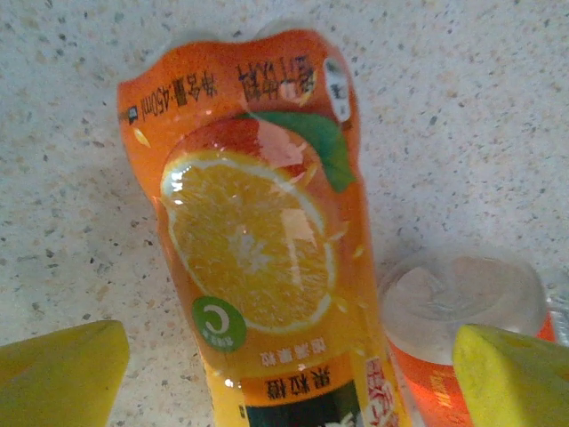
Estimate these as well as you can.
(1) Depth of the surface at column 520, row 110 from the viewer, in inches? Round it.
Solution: Roughly 8 in
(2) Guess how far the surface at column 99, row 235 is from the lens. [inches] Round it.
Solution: Roughly 5 in
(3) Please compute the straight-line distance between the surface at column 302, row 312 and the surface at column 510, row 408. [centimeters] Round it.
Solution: Roughly 5 cm
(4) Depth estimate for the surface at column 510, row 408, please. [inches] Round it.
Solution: Roughly 3 in
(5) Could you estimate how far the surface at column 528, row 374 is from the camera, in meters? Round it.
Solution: Roughly 0.06 m
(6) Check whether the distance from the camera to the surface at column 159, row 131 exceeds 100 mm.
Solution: No
